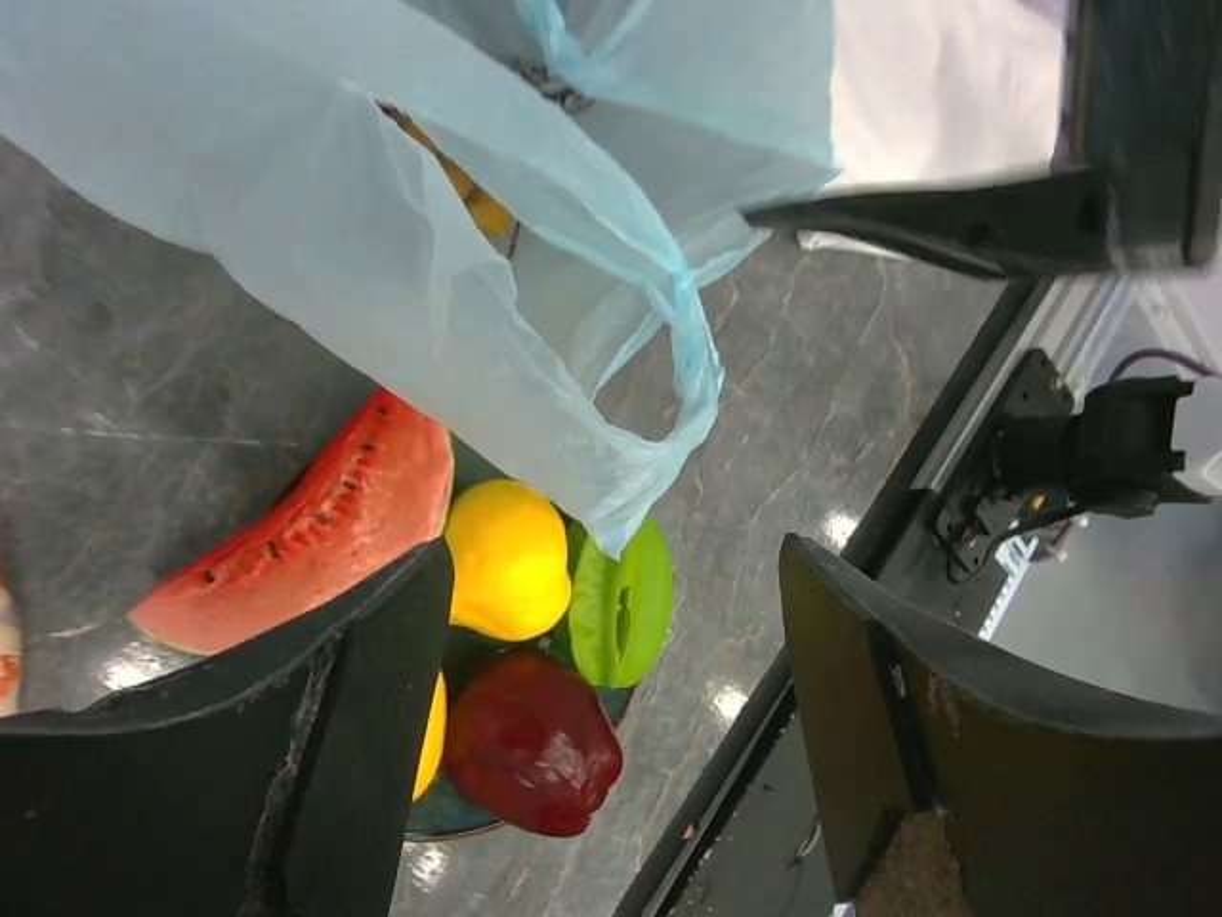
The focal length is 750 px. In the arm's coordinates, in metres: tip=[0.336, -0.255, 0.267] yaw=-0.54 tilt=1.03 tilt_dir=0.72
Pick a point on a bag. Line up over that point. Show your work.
Bag: pixel (222, 123)
Where the gripper would land: (397, 534)
Gap right in the image ~ -0.076 m
Gap up in the image ~ 0.118 m
Image right, in the arm's axes = (cos(yaw), sin(yaw)) = (cos(-0.54), sin(-0.54)) = (0.858, -0.514)
Image up, in the arm's axes = (-sin(yaw), cos(yaw)) = (0.514, 0.858)
Move = gap right * image right + gap up * image up = -0.076 * (0.858, -0.514) + 0.118 * (0.514, 0.858) = (-0.005, 0.140) m
Goal = tip + move = (0.336, -0.255) + (-0.005, 0.140) = (0.331, -0.115) m
Length of the move = sqrt((-0.005)**2 + 0.140**2) = 0.140 m
Lined up already (within 0.02 m)? 0.140 >= 0.02, so no
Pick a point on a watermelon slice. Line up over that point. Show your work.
Watermelon slice: pixel (371, 497)
Where the gripper would land: (397, 534)
Gap right in the image ~ -0.020 m
Gap up in the image ~ 0.017 m
Image right, in the arm's axes = (cos(yaw), sin(yaw)) = (cos(-0.54), sin(-0.54)) = (0.858, -0.514)
Image up, in the arm's axes = (-sin(yaw), cos(yaw)) = (0.514, 0.858)
Move = gap right * image right + gap up * image up = -0.020 * (0.858, -0.514) + 0.017 * (0.514, 0.858) = (-0.008, 0.025) m
Goal = tip + move = (0.336, -0.255) + (-0.008, 0.025) = (0.328, -0.230) m
Length of the move = sqrt((-0.008)**2 + 0.025**2) = 0.026 m
Lined up already (within 0.02 m)? 0.026 >= 0.02, so no
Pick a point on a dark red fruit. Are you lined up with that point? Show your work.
Dark red fruit: pixel (531, 755)
Where the gripper would land: (397, 534)
Gap right in the image ~ 0.047 m
Gap up in the image ~ -0.096 m
Image right, in the arm's axes = (cos(yaw), sin(yaw)) = (cos(-0.54), sin(-0.54)) = (0.858, -0.514)
Image up, in the arm's axes = (-sin(yaw), cos(yaw)) = (0.514, 0.858)
Move = gap right * image right + gap up * image up = 0.047 * (0.858, -0.514) + (-0.096) * (0.514, 0.858) = (-0.009, -0.107) m
Goal = tip + move = (0.336, -0.255) + (-0.009, -0.107) = (0.327, -0.362) m
Length of the move = sqrt((-0.009)**2 + (-0.107)**2) = 0.107 m
Lined up (within 0.02 m)? 0.107 >= 0.02, so no
